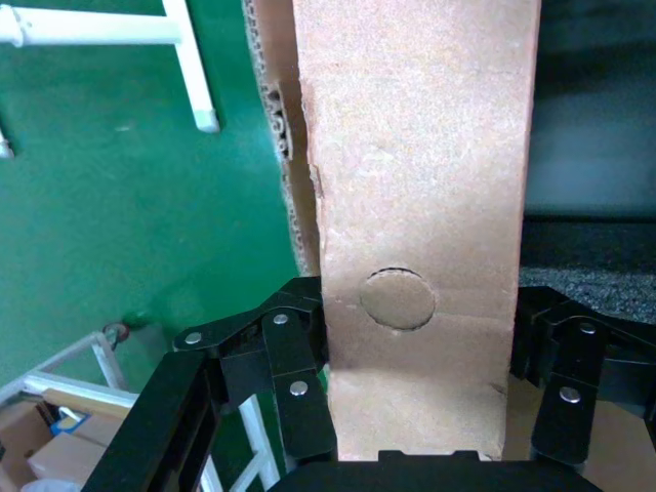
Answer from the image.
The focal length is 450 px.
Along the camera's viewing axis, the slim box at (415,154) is 113mm out.
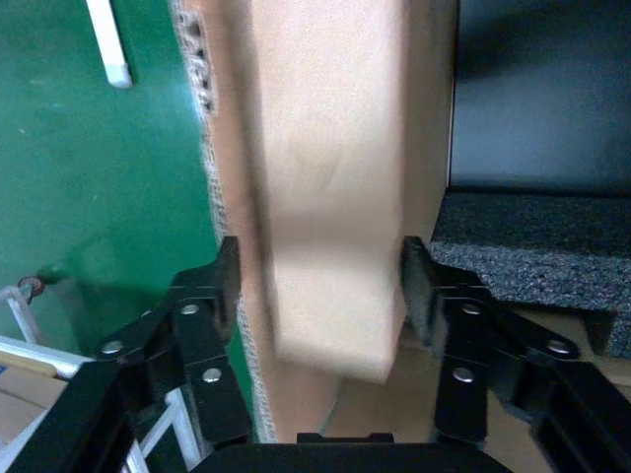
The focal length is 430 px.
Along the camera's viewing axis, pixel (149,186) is 1091mm out.
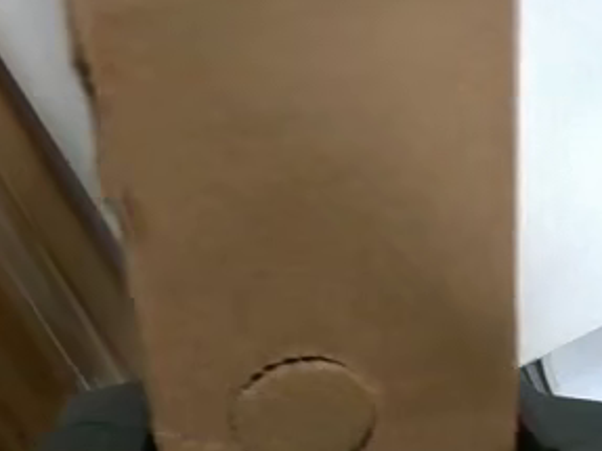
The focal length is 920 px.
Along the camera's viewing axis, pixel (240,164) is 114mm out.
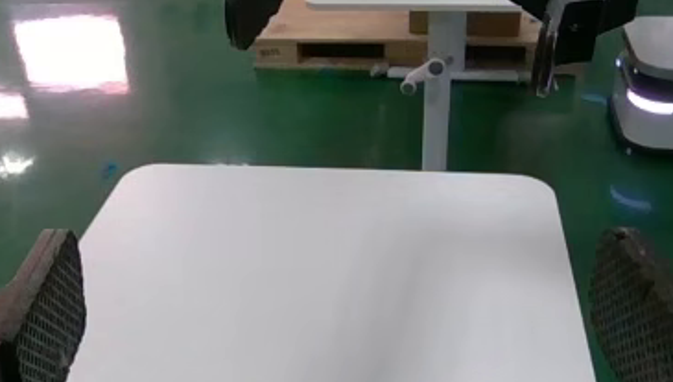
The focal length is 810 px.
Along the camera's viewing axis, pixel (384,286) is 732mm out.
